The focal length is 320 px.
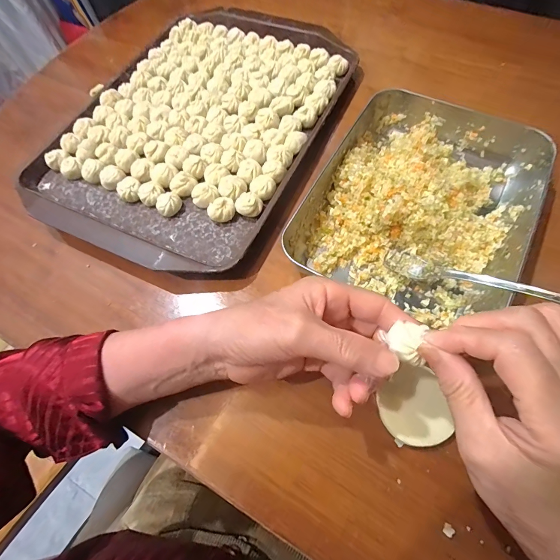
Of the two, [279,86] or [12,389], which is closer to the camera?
[12,389]

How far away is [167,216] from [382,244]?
0.760 ft

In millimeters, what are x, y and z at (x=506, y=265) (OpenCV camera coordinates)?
(206, -13, 287)

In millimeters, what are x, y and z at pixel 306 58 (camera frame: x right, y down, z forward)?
(38, -310, 450)

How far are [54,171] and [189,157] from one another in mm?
174

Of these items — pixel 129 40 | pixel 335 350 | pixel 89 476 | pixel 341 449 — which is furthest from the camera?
pixel 89 476

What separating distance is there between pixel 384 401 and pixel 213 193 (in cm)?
26.7

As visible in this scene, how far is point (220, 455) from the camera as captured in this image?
267 millimetres

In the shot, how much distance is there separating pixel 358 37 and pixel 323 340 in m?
0.596

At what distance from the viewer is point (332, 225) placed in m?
0.343

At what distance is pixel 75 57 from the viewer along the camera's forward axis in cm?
51.1

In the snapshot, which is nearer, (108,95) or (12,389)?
(12,389)

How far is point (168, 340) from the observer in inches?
8.87

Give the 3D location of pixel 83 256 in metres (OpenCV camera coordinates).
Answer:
(-0.216, -0.026, 0.357)

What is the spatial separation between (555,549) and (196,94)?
0.521 m

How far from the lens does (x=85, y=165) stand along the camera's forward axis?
0.385 metres

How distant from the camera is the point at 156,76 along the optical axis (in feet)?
1.482

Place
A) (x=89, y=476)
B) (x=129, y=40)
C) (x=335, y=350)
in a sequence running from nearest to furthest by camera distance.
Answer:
1. (x=335, y=350)
2. (x=129, y=40)
3. (x=89, y=476)

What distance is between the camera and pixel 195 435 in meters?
0.274

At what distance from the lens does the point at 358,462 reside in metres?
0.258

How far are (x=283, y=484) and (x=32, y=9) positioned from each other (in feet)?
5.429

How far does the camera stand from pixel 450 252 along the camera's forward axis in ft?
1.022

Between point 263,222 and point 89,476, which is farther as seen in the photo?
point 89,476
